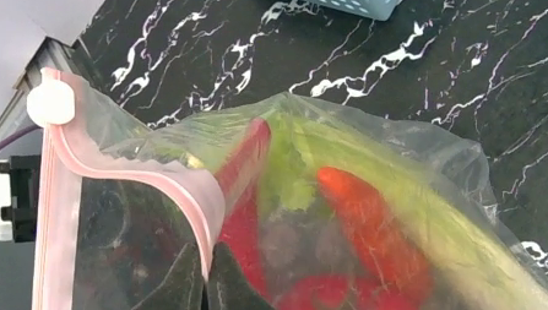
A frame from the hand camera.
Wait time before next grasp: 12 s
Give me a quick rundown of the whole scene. A clear plastic bag with a pinkish zip edge holds red, orange and green produce-like items. It sits over a black marble-look surface with white veins. Part of a light blue object shows at the top edge, and dark gripper parts are visible at the bottom.
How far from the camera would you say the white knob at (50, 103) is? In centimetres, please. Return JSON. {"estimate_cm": 18.1}
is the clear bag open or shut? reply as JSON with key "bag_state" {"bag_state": "open"}
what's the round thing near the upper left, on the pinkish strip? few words White zip slider or knob
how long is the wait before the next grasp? The wait before the next grasp is 12 s.
